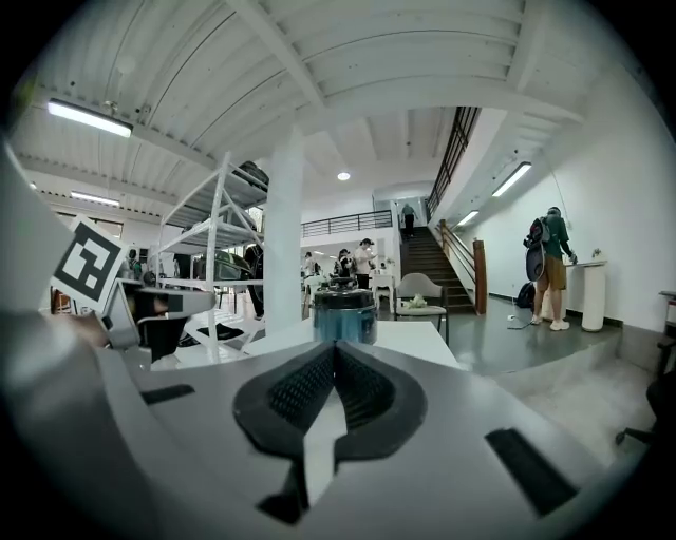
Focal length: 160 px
**Question:** Depth estimate for point (315, 289), please.
**Answer:** 102 centimetres

**Question:** does point (413, 292) sit closer to the lens than point (467, 264) does
(yes/no)
**Answer:** yes

**Question:** depth of point (331, 206)
**Answer:** 725 centimetres

**Question:** Which is the more distant of point (271, 270) and point (300, 155)?
**Answer:** point (300, 155)

**Question:** Is the separation between point (458, 312) and the camera under 400 centimetres? (yes/no)
**Answer:** yes

